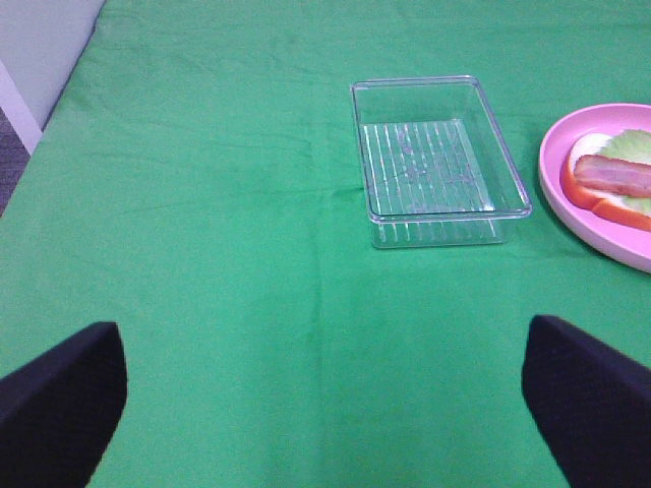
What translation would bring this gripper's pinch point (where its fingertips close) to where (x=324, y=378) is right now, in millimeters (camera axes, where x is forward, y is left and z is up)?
(248, -1, -83)

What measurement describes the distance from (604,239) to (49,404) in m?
0.433

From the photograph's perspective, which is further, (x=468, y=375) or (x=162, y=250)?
(x=162, y=250)

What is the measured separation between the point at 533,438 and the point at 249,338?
21.2 centimetres

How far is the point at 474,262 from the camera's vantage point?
433 mm

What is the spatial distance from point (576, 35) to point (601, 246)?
0.373m

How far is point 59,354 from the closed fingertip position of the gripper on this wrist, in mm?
56

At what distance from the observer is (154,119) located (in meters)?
0.560

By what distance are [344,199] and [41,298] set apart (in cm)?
27.2

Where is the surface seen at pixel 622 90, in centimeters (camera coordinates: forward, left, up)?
(58.8, -34.6, 15.2)

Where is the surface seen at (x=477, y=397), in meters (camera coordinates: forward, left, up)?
(0.359, -0.110, -0.125)

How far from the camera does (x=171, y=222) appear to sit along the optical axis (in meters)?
0.464

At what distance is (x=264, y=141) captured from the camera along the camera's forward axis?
535 mm

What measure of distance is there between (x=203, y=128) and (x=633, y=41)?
1.837ft

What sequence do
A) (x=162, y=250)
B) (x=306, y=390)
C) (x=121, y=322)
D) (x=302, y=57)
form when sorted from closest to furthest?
(x=306, y=390) < (x=121, y=322) < (x=162, y=250) < (x=302, y=57)

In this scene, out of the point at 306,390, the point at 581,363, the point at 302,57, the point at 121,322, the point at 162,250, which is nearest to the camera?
the point at 581,363

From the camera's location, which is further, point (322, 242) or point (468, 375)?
point (322, 242)

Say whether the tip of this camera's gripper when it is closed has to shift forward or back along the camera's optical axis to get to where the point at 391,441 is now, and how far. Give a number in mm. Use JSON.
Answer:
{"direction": "forward", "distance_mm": 220}

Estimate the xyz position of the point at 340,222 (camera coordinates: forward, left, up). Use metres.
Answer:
(0.462, -0.015, 0.000)

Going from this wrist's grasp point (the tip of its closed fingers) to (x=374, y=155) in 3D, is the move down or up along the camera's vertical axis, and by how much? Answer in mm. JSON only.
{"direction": "up", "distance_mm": 101}

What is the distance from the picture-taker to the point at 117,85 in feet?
1.965

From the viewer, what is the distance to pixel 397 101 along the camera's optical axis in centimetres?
54.1

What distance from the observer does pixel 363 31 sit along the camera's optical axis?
0.678 m

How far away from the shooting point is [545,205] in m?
0.473

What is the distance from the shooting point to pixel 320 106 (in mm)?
574

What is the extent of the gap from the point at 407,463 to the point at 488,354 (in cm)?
10.2

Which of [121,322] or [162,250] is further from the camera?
[162,250]
